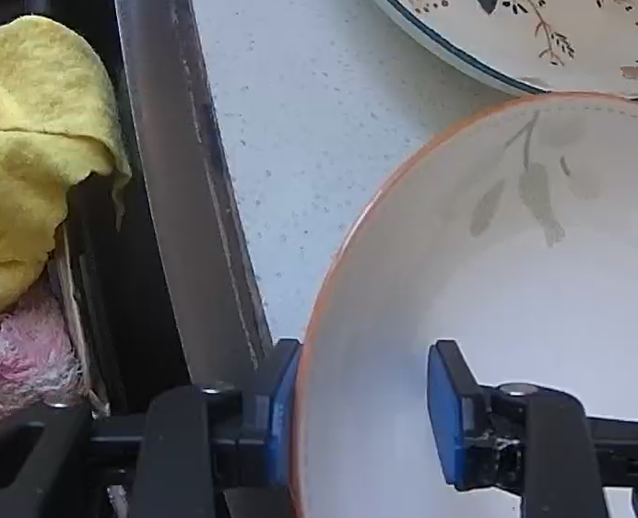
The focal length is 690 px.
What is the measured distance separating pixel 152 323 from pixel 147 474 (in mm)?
122

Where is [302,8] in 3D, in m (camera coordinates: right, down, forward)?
(-0.006, -0.086, 0.228)

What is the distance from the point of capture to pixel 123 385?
21.1 cm

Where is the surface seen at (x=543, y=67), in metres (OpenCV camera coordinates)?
(0.084, -0.071, 0.244)

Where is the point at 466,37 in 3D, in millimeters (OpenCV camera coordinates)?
(53, -79, 236)

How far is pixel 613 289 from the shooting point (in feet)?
0.648

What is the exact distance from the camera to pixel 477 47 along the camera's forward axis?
237 millimetres

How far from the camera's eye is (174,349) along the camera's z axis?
0.633 ft

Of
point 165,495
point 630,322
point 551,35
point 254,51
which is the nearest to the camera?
point 165,495

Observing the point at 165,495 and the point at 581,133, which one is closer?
the point at 165,495

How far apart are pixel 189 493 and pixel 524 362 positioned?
137 mm

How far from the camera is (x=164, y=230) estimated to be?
0.197m

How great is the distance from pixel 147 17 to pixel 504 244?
13.3cm

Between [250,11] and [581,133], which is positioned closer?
[581,133]

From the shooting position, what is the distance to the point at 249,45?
8.61 inches

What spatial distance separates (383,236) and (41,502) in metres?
0.107

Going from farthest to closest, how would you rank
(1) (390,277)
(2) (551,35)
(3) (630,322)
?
(2) (551,35) → (3) (630,322) → (1) (390,277)

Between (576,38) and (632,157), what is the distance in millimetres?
91

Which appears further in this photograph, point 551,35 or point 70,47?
point 551,35

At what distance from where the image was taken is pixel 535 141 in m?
0.178

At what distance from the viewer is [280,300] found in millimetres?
202

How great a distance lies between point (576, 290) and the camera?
196mm
